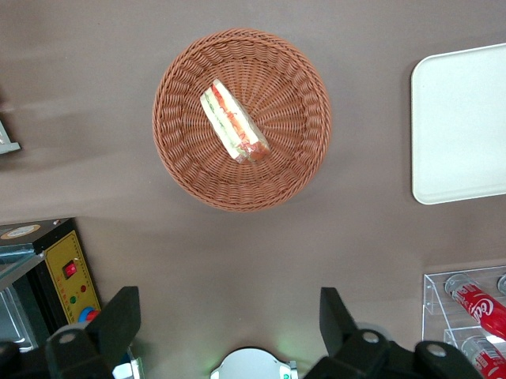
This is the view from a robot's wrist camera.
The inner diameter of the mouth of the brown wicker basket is 0.27 meters.
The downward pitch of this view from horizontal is 73 degrees.
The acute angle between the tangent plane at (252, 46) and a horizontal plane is 66 degrees.
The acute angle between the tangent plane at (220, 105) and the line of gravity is 44 degrees.
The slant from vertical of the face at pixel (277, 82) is 83 degrees.
